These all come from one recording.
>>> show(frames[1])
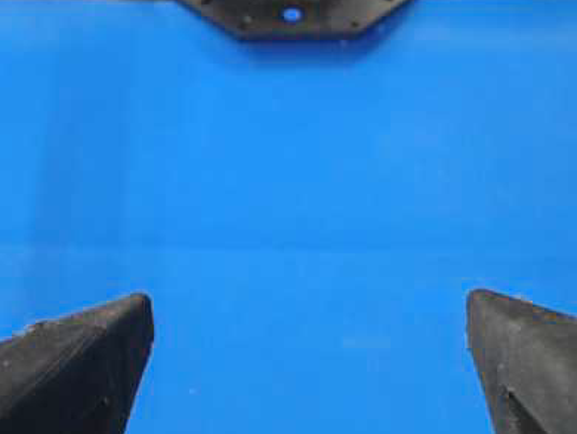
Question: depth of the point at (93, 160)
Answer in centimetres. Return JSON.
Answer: {"value_cm": 60.4}

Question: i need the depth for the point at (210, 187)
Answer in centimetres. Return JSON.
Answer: {"value_cm": 59.0}

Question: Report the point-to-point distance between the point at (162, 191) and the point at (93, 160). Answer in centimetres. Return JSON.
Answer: {"value_cm": 5.1}

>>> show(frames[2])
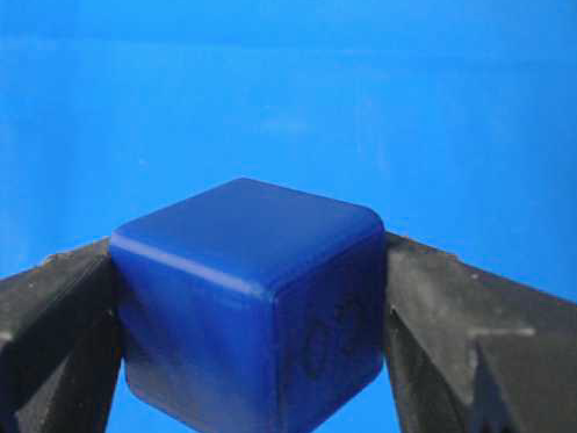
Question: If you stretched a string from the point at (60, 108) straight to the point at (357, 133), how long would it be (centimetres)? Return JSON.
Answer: {"value_cm": 19.3}

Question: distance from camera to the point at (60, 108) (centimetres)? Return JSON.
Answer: {"value_cm": 48.1}

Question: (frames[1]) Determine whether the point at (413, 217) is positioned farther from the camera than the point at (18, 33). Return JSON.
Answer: {"value": false}

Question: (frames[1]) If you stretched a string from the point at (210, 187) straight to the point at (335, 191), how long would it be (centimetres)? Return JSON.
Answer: {"value_cm": 7.6}

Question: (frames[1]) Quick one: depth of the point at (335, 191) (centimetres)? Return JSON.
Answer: {"value_cm": 58.8}

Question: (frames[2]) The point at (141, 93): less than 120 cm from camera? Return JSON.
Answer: {"value": true}

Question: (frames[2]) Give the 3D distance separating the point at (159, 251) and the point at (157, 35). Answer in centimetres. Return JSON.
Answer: {"value_cm": 41.0}

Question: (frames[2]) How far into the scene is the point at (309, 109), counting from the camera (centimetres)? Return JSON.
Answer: {"value_cm": 50.3}

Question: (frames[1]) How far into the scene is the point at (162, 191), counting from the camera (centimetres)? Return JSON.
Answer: {"value_cm": 58.8}

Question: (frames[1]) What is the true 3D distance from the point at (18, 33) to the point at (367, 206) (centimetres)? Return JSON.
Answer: {"value_cm": 28.1}

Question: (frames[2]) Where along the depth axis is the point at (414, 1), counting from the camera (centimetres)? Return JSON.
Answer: {"value_cm": 55.0}

